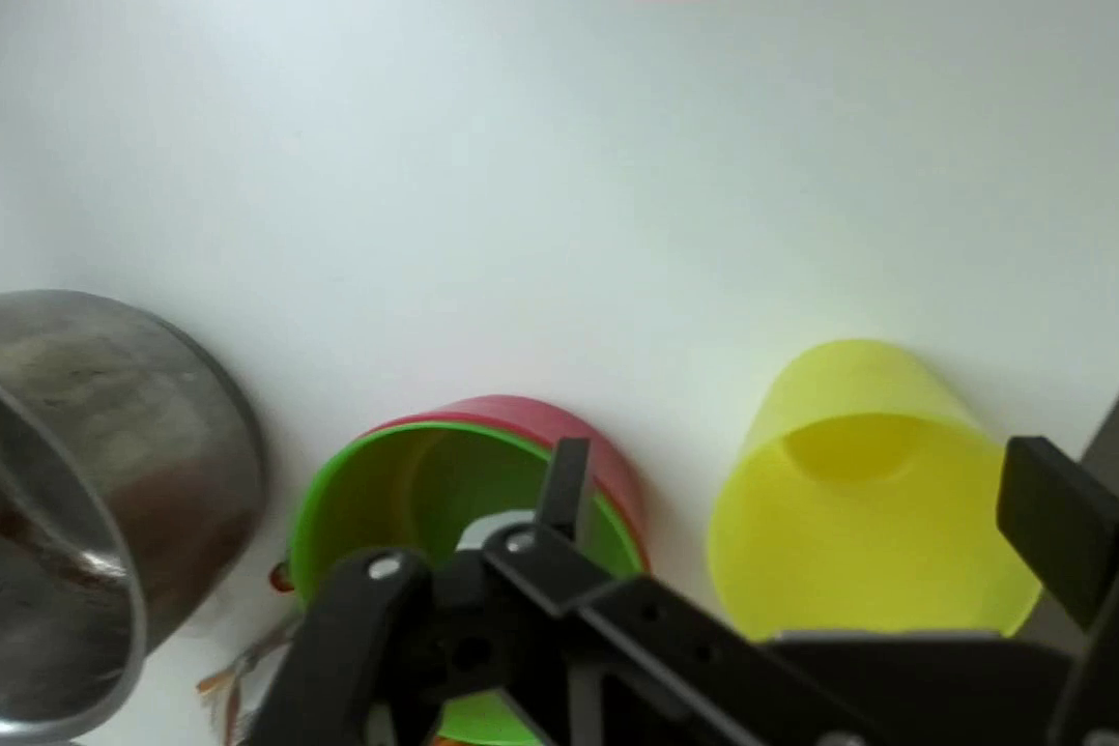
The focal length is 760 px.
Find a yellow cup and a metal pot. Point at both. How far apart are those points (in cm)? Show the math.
Yellow cup: at (855, 542), depth ≈ 23.2 cm
Metal pot: at (123, 433), depth ≈ 23.1 cm
Offset in the image plane ≈ 22.5 cm
Depth offset = 23.2 - 23.1 = 0.1 cm
Straight-line distance = √(offset in the image plane² + depth offset²) = √(22.5² + 0.1²) = 22.5 cm
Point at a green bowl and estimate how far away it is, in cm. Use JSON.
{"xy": [427, 475], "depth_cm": 28.4}
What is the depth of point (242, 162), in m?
0.260
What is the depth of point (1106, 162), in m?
0.214
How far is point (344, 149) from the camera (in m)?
0.251
